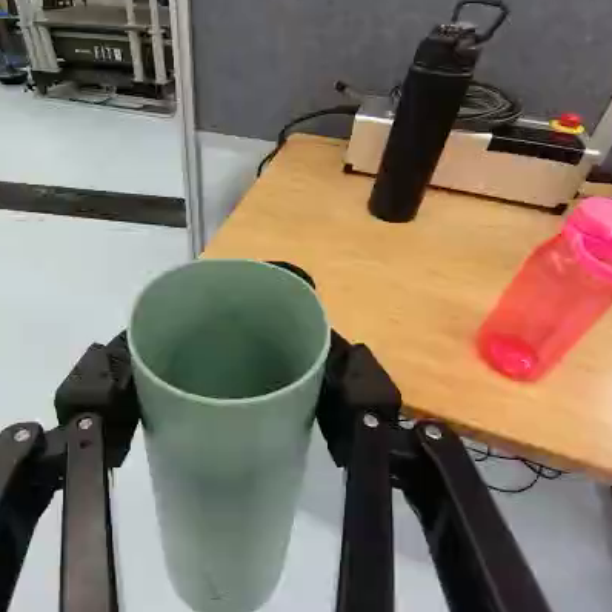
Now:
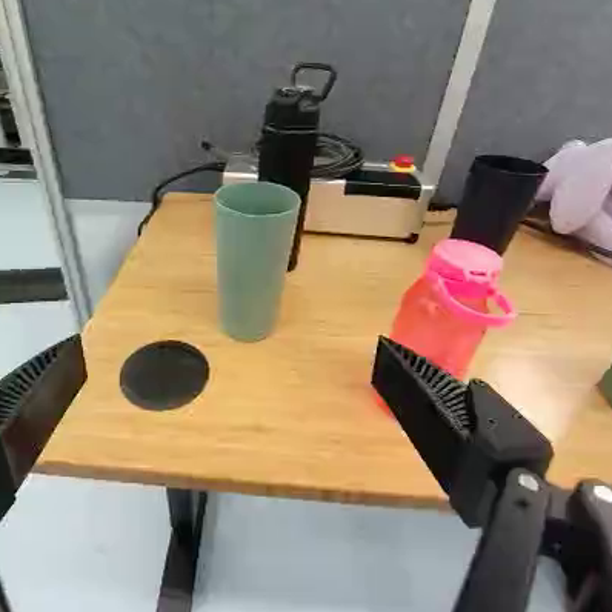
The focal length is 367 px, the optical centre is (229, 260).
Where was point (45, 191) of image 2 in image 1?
[182, 122]
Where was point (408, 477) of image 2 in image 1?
[492, 416]
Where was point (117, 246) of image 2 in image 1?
[236, 183]
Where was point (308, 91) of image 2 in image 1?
[470, 29]
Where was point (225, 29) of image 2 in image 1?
out of view
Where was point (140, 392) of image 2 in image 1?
hidden
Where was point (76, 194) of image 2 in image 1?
[208, 127]
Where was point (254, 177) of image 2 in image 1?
[388, 123]
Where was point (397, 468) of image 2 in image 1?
[482, 406]
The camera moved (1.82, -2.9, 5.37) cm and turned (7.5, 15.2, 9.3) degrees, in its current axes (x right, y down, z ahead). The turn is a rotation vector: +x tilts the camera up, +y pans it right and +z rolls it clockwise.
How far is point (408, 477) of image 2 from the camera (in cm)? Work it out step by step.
In image 1: (492, 416)
Lens distortion: small
Corrected for the turn = (492, 416) rotated by (-7.5, -15.2, -9.3) degrees = (398, 414)
Disparity in y = 414 − 477 = -63 px
Pixels from centre = 414 − 260 = 154 px
Depth = (focal length × move down − pixels from centre × move ahead) / disparity = (367 × (-2.9) − 154 × 5.37) / (-63) = (-1064.3 − 826.98) / (-63) = -1891.28 / (-63) = 30.0 cm
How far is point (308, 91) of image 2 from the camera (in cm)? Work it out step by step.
In image 1: (470, 29)
Lens distortion: small
Corrected for the turn = (470, 29) rotated by (-7.5, -15.2, -9.3) degrees = (310, 89)
Disparity in x = 310 − 308 = 2 px, too small to triangulate
Depth by eye ≈ 44.9 cm
